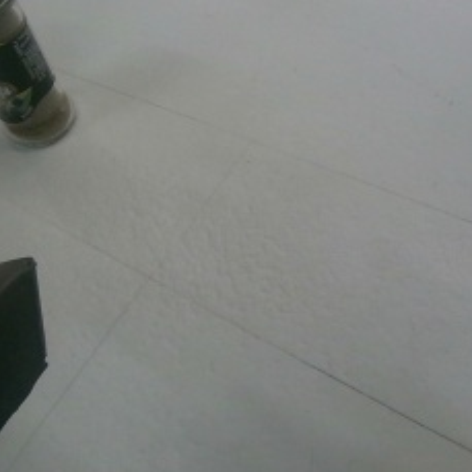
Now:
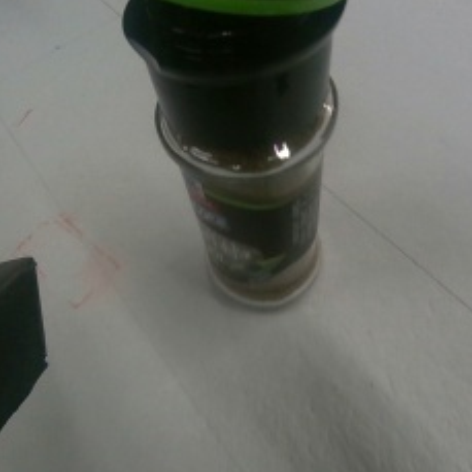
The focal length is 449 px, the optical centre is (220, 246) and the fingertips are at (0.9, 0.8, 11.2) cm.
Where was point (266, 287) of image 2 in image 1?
[36, 121]
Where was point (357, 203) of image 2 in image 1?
[95, 75]
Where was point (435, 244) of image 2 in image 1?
[142, 84]
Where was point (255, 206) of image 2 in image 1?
out of view
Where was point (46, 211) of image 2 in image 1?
out of view
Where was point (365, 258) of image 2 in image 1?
[103, 101]
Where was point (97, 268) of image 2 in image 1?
out of view
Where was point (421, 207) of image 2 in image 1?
[132, 68]
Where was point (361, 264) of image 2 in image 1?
[101, 105]
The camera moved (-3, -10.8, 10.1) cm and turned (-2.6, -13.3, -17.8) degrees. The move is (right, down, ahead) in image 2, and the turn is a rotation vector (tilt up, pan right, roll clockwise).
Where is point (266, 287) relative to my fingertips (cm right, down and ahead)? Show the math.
Same point in image 1: (36, 121)
Lens distortion: small
Corrected for the turn = (36, 121) rotated by (2.6, 13.3, 17.8) degrees = (193, 73)
Disparity in y = 73 - 287 = -214 px
Pixels from centre = 73 - 246 = -173 px
Depth = (focal length · move down - pixels from centre · move ahead) / disparity = (449 · (-10.8) - (-173) · 10.1) / (-214) = (-4849.2 - (-1747.3)) / (-214) = -3101.9 / (-214) = 14.5 cm
Right of the camera = (x - centre x) · depth / focal length = (266 - 220) · 14.5 / 449 = 1.5 cm
Down from the camera = (y - centre y) · depth / focal length = (287 - 246) · 14.5 / 449 = 1.3 cm
From the fingertips = (right, down, depth) - fingertips = (1.5, 1.3, 14.5) - (0.9, 0.8, 11.2) = (0.6, 0.5, 3.3) cm
Is that point where the fingertips would close? no
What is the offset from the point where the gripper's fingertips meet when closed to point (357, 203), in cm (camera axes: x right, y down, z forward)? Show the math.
Same point in image 1: (95, 75)
Lens distortion: small
Corrected for the turn = (95, 75) rotated by (2.6, 13.3, 17.8) degrees = (260, 42)
Disparity in y = 42 - 203 = -161 px
Pixels from centre = 42 - 246 = -204 px
Depth = (focal length · move down - pixels from centre · move ahead) / disparity = (449 · (-10.8) - (-204) · 10.1) / (-161) = (-4849.2 - (-2060.4)) / (-161) = -2788.8 / (-161) = 17.3 cm
Right of the camera = (x - centre x) · depth / focal length = (357 - 220) · 17.3 / 449 = 5.3 cm
Down from the camera = (y - centre y) · depth / focal length = (203 - 246) · 17.3 / 449 = -1.7 cm
From the fingertips = (right, down, depth) - fingertips = (5.3, -1.7, 17.3) - (0.9, 0.8, 11.2) = (4.4, -2.5, 6.1) cm
Is that point where the fingertips would close? no
